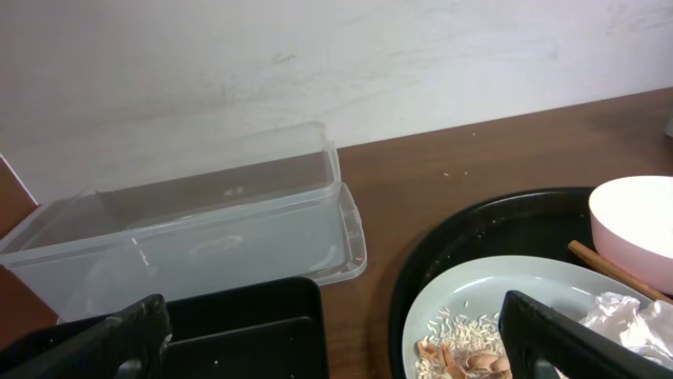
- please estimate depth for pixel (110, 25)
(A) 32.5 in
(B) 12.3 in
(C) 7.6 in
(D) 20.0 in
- D
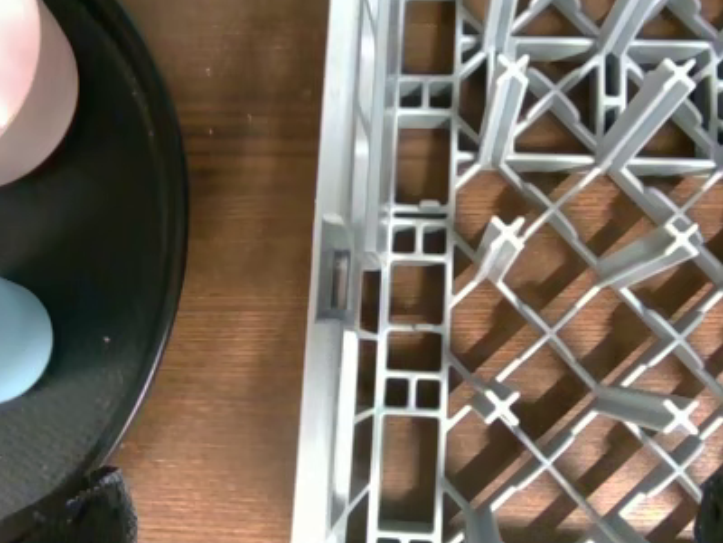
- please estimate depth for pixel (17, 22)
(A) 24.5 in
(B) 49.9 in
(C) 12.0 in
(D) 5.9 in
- C
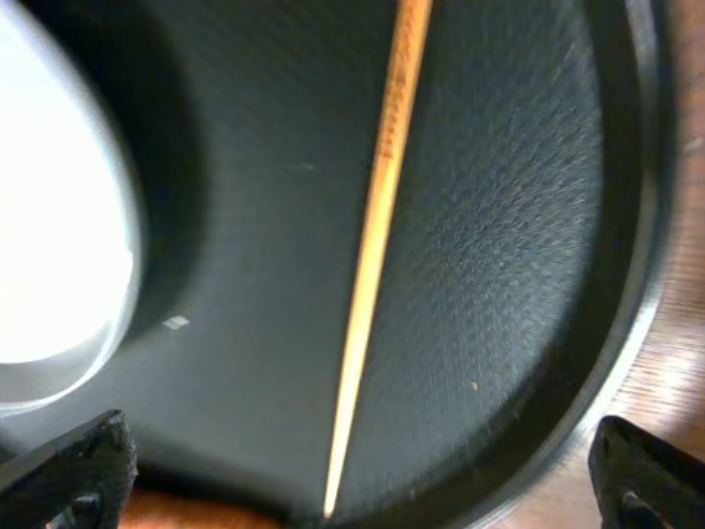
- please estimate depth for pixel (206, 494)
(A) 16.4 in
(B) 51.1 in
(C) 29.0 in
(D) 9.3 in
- D
